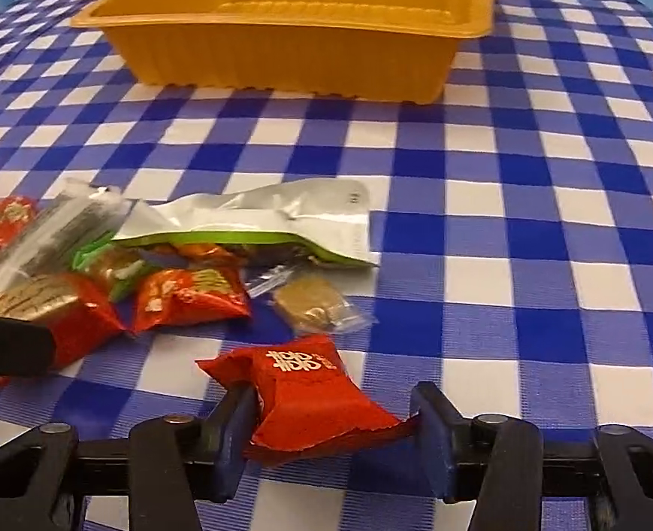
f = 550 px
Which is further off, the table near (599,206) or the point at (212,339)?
The table near (599,206) sits farther back.

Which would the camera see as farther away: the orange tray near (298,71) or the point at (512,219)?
I think the orange tray near (298,71).

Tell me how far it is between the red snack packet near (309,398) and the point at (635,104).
Around 32.2 cm.

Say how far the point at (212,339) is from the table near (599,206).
My estimate is 19.4 cm.

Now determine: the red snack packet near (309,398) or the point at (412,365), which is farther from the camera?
The point at (412,365), I'd say.

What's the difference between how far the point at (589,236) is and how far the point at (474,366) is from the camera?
Close to 4.3 cm.

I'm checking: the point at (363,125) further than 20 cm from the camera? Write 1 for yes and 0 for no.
1

